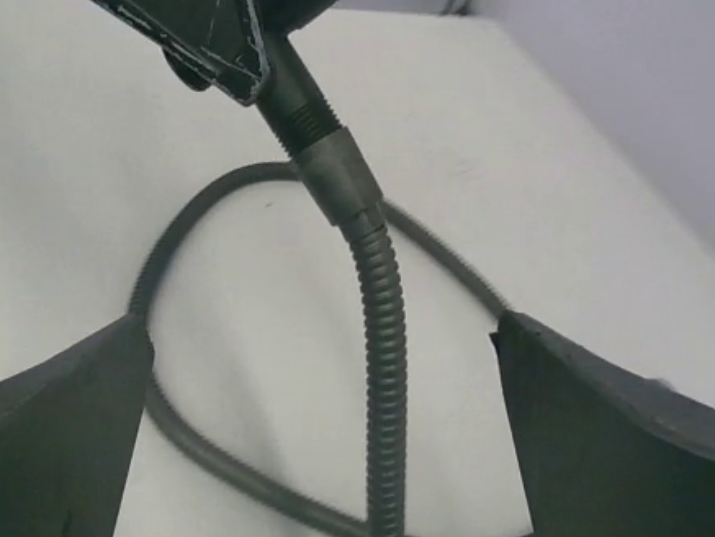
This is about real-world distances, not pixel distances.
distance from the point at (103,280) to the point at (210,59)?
The distance separating the point at (103,280) and the point at (210,59) is roughly 24.8 cm.
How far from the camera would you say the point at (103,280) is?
From the lens, the point at (103,280) is about 39.2 cm away.
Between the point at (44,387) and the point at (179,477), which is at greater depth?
From the camera's viewpoint, the farther of the point at (44,387) and the point at (179,477) is the point at (179,477).
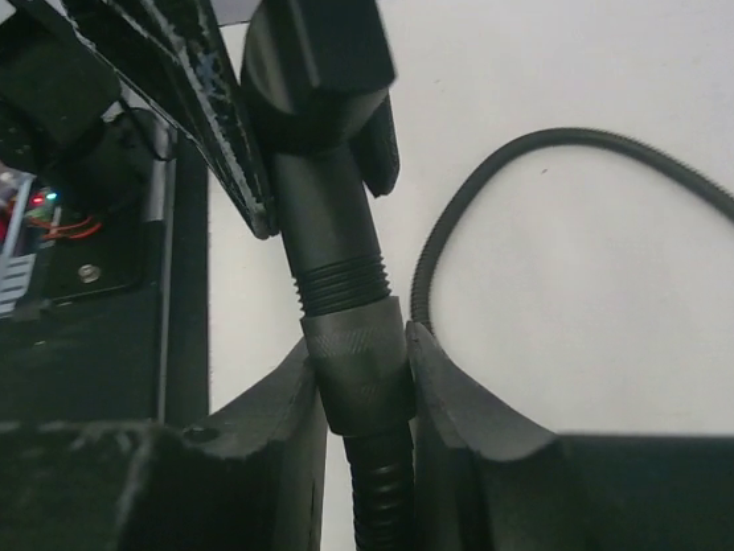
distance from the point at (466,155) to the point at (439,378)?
The distance separating the point at (466,155) and the point at (439,378) is roughly 35.8 cm.
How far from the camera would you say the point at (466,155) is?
From the lens, the point at (466,155) is about 43.1 cm away.
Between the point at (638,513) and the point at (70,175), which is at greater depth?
From the camera's viewpoint, the farther of the point at (638,513) and the point at (70,175) is the point at (70,175).
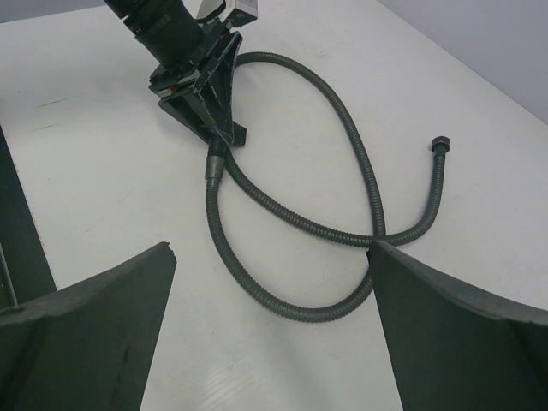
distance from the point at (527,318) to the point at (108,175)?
The distance separating the point at (527,318) and the point at (108,175) is roughly 40.0 cm.
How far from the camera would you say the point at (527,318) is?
From the lens, the point at (527,318) is about 6.6 cm away.
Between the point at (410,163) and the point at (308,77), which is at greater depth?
From the camera's viewpoint, the farther of the point at (410,163) and the point at (308,77) is the point at (308,77).
